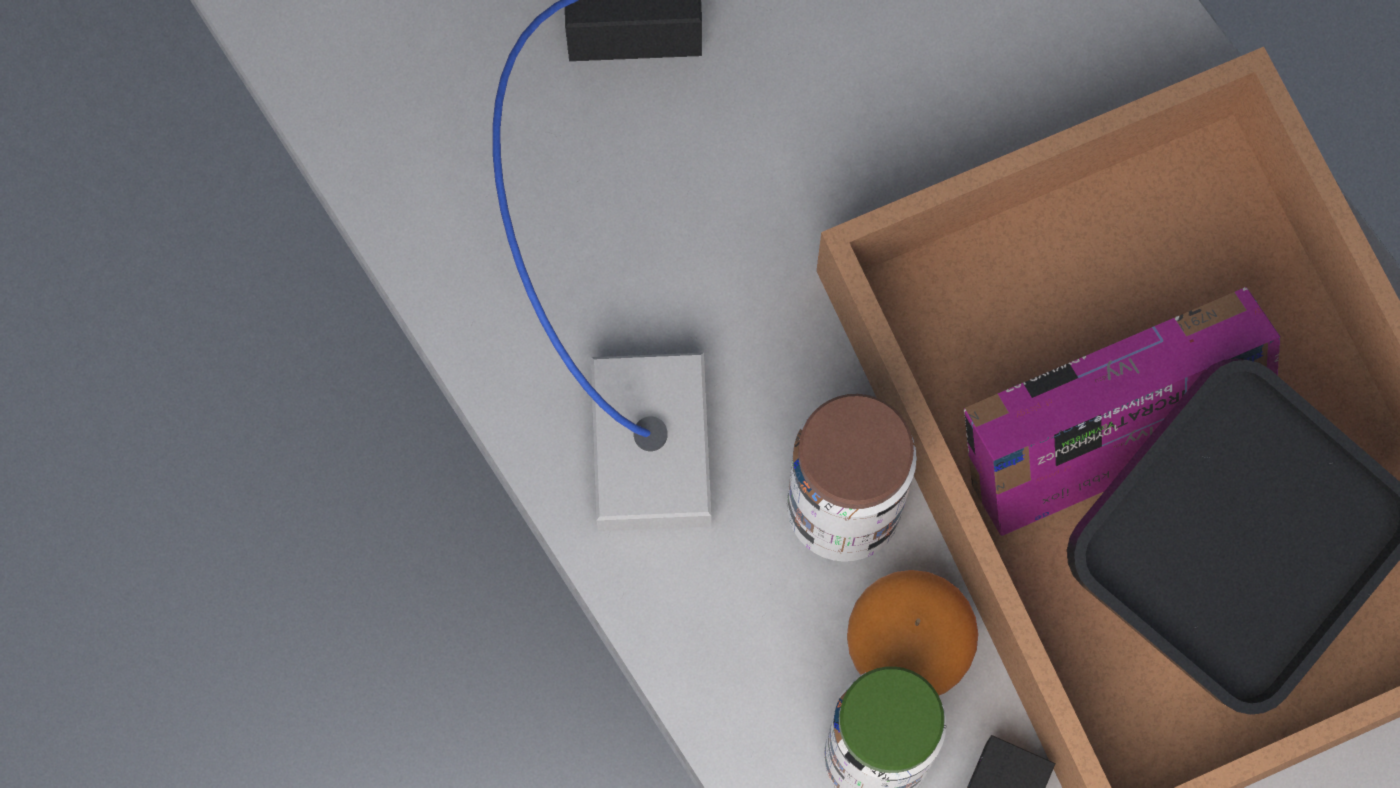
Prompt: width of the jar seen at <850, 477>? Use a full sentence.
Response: A grasp on the jar seen at <850, 477> requires a jaw opening of about 0.07 metres.

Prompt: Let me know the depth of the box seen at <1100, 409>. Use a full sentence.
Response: The estimated depth of the box seen at <1100, 409> from the camera is 1.63 metres.

